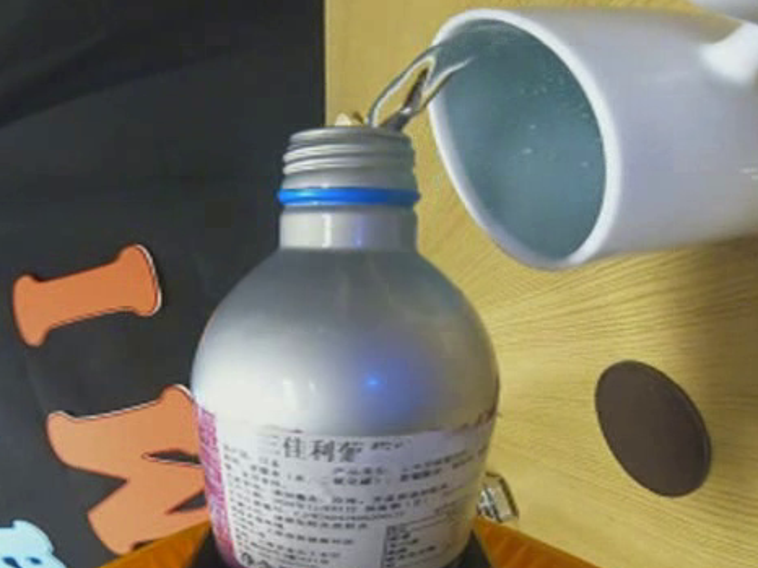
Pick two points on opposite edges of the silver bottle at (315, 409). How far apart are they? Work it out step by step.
Actual span ≈ 6.0 cm
Opposite edges: (200, 427), (498, 381)
Span in pixels = sqrt((498 - 200)^2 + (427 - 381)^2) = 302 px
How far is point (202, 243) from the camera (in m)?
0.948
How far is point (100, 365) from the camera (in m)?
0.944
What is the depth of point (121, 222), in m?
0.936
